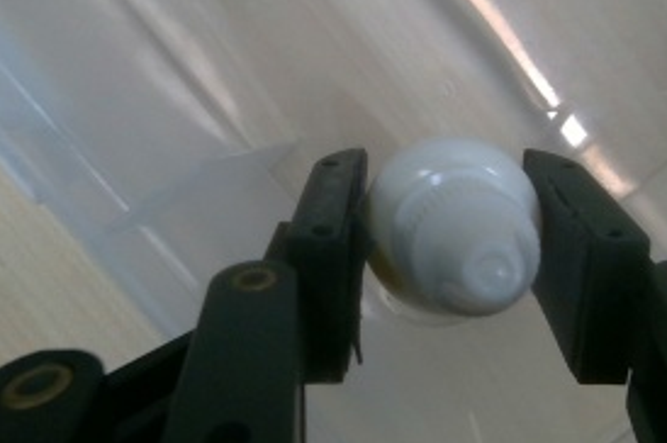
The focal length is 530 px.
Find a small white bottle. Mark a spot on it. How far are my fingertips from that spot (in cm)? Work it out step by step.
Where the fingertips would meet: at (435, 186), depth ~ 11.2 cm
Small white bottle: at (453, 198), depth ~ 7.9 cm
Forward = object depth - fingertip depth = 7.9 - 11.2 = -3.3 cm
Right of the fingertips ~ 0.0 cm
Down from the fingertips ~ 0.0 cm
Distance = sqrt(forward**2 + right**2 + down**2) = sqrt((-3.3)**2 + 0.0**2 + 0.0**2) = 3.3 cm
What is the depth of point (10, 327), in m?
0.202
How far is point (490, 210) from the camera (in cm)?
7.6
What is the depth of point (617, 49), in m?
0.191
